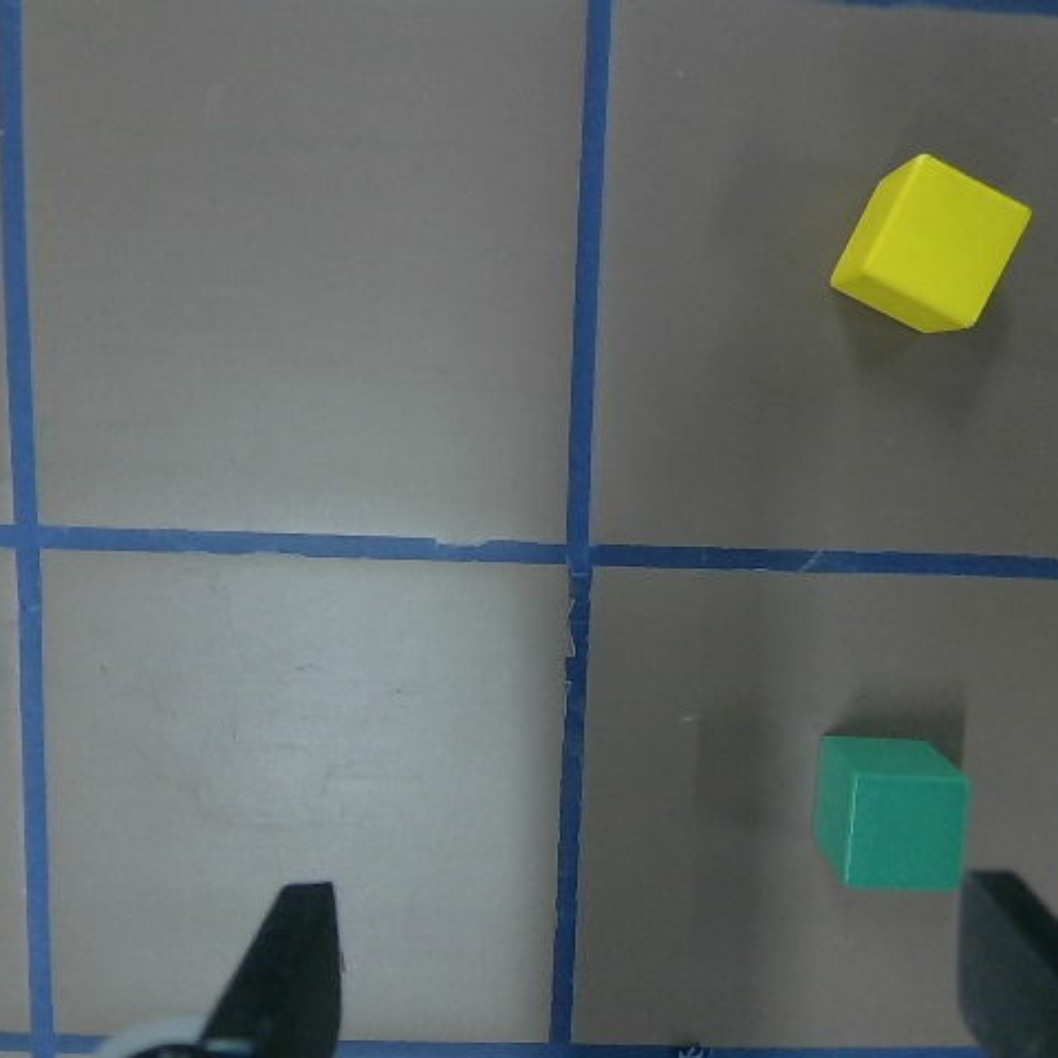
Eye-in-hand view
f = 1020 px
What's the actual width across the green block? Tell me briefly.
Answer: Around 66 mm across.
